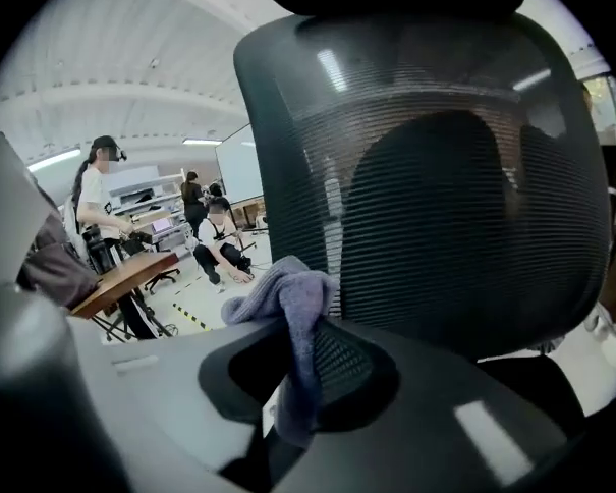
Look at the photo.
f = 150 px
Depth to the point at column 282, row 308, please. Roughly is fine. Tell me briefly.
The point at column 282, row 308 sits about 98 millimeters away.
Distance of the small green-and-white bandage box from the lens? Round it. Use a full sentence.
This image doesn't seem to have a small green-and-white bandage box in it.
What's the range from the camera to the point at column 234, row 345? Roughly is fine. Tell me briefly.
It's roughly 60 millimeters from the lens.
